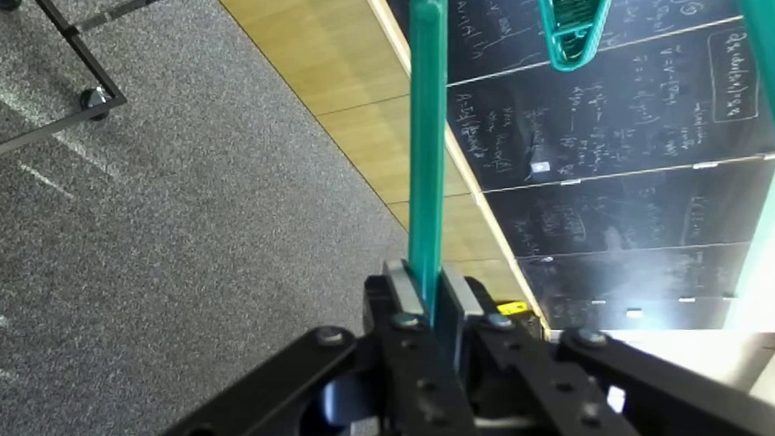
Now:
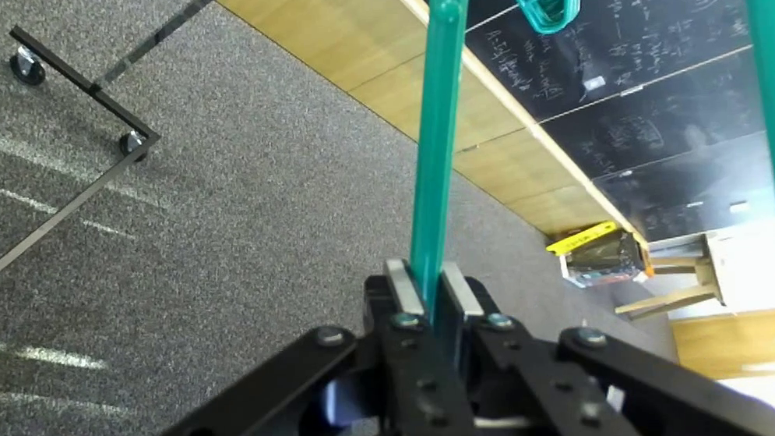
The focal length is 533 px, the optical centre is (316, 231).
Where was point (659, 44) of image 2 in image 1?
[603, 145]
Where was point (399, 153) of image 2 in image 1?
[350, 188]
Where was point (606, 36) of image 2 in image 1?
[560, 125]
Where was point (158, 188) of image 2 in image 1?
[109, 153]
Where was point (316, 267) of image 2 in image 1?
[249, 276]
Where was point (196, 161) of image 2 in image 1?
[155, 138]
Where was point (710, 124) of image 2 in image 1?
[628, 230]
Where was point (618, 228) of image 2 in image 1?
[529, 309]
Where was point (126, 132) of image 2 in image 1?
[91, 87]
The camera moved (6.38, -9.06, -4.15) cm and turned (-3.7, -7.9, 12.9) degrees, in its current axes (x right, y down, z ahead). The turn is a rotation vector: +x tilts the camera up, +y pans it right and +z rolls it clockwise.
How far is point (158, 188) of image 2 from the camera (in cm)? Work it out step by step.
Match in image 1: (109, 153)
Lens distortion: small
With the camera's turn undone = (109, 153) rotated by (3.7, 7.9, -12.9) degrees = (173, 161)
Shift in y = 161 - 188 = -27 px
Pixels from centre = 161 - 231 = -70 px
Depth = (focal length · move down - pixels from centre · move ahead) / shift = (533 · (-9.06) - (-70) · (-4.15)) / (-27) = (-4828.98 - 290.5) / (-27) = -5119.48 / (-27) = 189.6 cm
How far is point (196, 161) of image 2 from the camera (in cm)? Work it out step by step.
Match in image 1: (155, 138)
Lens distortion: small
With the camera's turn undone = (155, 138) rotated by (3.7, 7.9, -12.9) degrees = (211, 136)
Shift in y = 136 - 161 = -25 px
Pixels from centre = 136 - 231 = -95 px
Depth = (focal length · move down - pixels from centre · move ahead) / shift = (533 · (-9.06) - (-95) · (-4.15)) / (-25) = (-4828.98 - 394.25) / (-25) = -5223.23 / (-25) = 208.9 cm
